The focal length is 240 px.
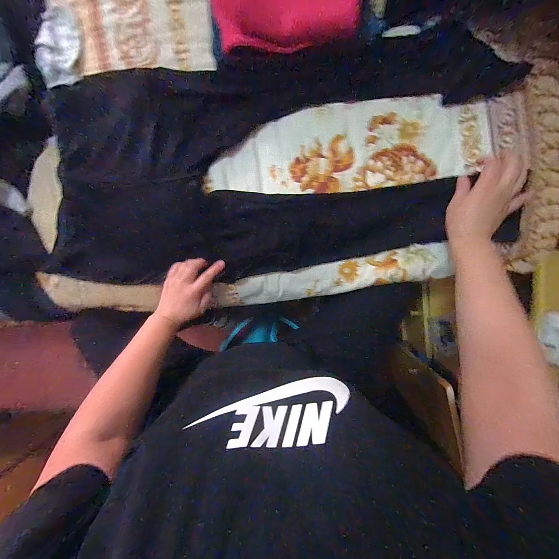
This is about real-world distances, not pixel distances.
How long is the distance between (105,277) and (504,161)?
714 mm

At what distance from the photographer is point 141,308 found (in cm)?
54.2

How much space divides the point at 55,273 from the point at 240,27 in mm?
554

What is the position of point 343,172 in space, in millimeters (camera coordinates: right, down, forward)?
(114, -190, 429)

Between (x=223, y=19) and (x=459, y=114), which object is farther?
(x=459, y=114)

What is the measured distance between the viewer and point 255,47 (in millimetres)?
385

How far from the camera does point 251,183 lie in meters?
0.45

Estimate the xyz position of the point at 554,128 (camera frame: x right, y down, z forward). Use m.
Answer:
(0.453, -0.248, 0.399)

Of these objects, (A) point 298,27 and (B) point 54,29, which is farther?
(B) point 54,29

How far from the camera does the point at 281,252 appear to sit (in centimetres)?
46.7

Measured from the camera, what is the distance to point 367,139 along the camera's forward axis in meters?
0.42

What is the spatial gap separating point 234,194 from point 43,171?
378 mm

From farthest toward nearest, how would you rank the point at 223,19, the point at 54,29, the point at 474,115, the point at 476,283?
the point at 54,29
the point at 474,115
the point at 223,19
the point at 476,283

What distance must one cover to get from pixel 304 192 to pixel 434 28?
329 millimetres

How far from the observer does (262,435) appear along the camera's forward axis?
0.21m

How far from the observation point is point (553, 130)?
0.40 meters

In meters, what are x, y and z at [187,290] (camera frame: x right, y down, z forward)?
(-0.162, 0.019, 0.427)

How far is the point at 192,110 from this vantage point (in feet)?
1.37

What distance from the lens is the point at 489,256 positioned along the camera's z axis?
0.34 meters

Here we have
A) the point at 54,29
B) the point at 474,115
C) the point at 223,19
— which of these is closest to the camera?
the point at 223,19

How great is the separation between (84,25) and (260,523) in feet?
2.51

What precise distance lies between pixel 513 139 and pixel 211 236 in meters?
0.53

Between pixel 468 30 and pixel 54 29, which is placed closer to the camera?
pixel 468 30
